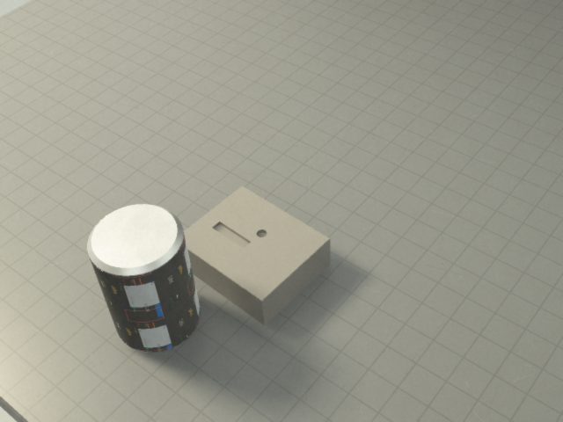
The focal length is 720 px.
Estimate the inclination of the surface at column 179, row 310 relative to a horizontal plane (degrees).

90

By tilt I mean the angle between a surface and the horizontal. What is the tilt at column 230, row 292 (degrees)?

90

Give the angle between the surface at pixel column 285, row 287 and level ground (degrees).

90

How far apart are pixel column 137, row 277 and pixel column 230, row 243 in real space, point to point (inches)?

5

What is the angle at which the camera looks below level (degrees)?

46

